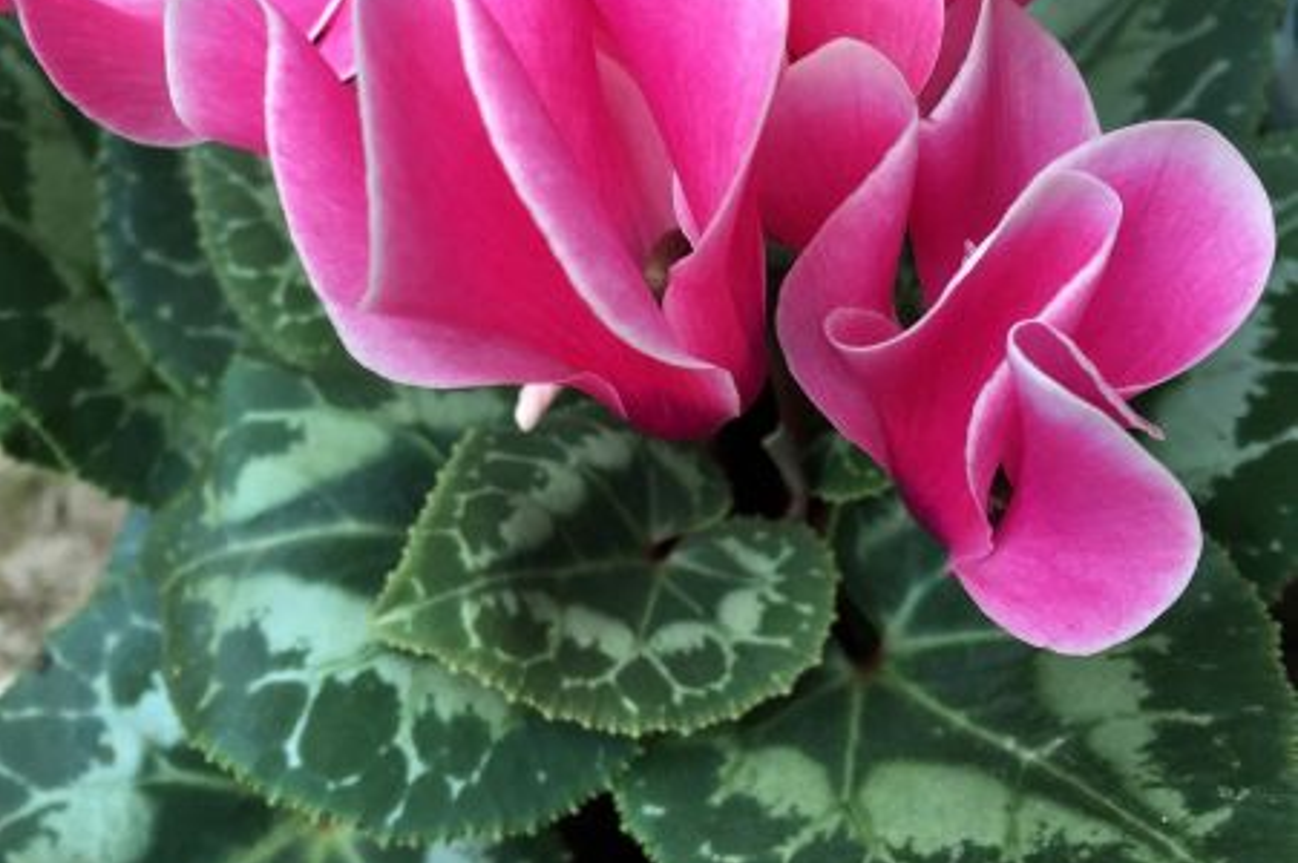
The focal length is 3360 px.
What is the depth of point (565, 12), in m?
0.337
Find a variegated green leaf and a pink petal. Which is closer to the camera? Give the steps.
Variegated green leaf: at (318, 640), depth ≈ 43.0 cm
Pink petal: at (487, 231), depth ≈ 33.2 cm
Depths: 33.2 < 43.0
Closer: pink petal
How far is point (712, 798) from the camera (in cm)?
42.1
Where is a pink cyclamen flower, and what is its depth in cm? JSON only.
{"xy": [545, 90], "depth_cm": 33.8}
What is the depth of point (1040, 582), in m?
0.346
